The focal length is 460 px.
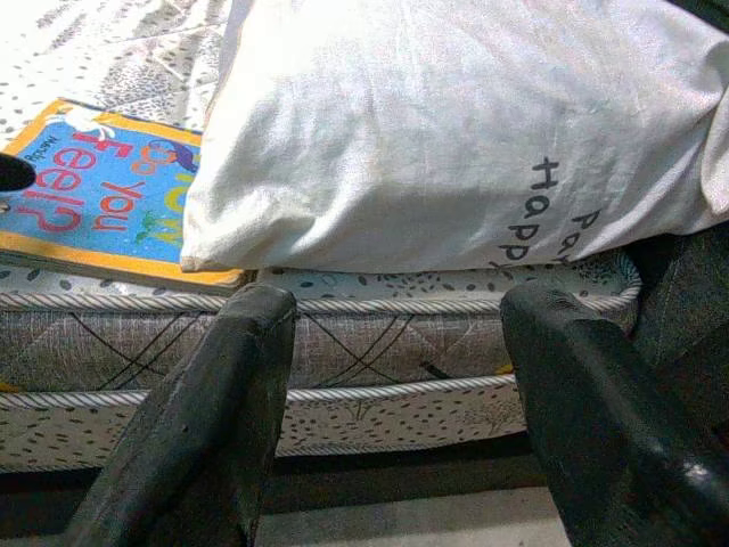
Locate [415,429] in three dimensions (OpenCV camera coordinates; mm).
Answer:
(44, 138, 402)

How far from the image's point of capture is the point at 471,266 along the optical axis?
30.3cm

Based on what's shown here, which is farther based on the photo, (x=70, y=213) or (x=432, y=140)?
(x=70, y=213)

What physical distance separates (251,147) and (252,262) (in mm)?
62

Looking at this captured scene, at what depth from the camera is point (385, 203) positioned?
0.849 ft

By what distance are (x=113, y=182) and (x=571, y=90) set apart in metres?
0.315

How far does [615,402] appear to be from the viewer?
0.200 ft

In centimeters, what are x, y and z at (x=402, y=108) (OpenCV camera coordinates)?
(2.1, -8.7, 25.1)

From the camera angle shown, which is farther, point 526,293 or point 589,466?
point 526,293

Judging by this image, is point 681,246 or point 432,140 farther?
point 681,246

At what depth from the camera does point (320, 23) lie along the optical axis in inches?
10.46

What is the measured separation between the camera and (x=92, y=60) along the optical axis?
0.441 meters

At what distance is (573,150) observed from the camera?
26.7 cm

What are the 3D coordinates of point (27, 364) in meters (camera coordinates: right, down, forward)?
(-0.202, 0.057, 0.278)

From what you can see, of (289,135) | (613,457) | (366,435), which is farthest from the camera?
(366,435)

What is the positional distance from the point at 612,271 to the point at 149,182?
354 mm

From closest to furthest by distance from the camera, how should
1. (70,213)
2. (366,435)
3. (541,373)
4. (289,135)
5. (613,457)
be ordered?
(613,457) < (541,373) < (289,135) < (70,213) < (366,435)

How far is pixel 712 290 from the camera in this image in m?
0.317

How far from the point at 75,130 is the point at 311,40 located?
230 mm

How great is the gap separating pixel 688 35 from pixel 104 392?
424 mm

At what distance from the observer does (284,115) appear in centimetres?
24.8

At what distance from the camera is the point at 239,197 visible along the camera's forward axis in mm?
251

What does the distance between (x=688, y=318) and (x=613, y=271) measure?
0.059m
